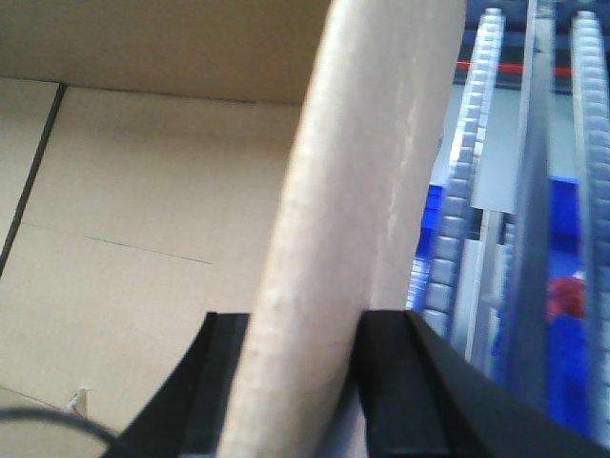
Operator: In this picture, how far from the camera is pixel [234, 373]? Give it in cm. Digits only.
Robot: 8.8
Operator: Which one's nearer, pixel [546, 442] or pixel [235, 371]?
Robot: pixel [546, 442]
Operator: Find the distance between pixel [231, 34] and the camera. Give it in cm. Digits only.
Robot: 28.4
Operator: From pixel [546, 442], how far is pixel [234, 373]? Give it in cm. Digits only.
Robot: 5.1
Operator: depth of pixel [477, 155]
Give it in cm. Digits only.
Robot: 67.0
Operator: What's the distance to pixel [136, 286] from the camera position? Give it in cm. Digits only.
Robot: 36.4
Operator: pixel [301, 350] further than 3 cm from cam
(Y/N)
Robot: Y
